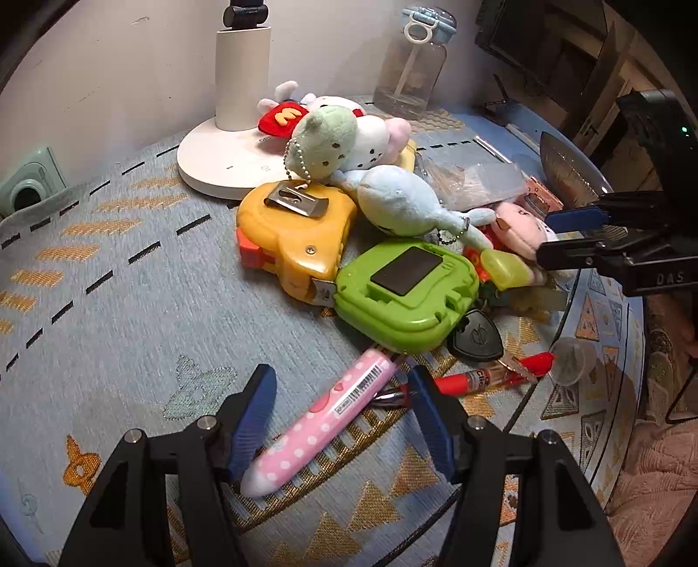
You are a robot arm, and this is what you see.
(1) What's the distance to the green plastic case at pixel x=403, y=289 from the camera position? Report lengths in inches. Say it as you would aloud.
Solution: Five inches
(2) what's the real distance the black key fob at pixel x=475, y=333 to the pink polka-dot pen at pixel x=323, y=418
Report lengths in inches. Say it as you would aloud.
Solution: Four inches
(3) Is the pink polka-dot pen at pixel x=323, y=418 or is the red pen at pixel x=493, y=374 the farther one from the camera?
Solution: The red pen
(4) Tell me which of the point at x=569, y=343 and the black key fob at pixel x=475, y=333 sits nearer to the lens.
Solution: The black key fob at pixel x=475, y=333
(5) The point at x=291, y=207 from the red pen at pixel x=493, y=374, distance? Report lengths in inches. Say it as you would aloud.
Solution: Six inches
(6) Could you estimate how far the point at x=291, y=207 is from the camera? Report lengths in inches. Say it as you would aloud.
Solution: Five inches
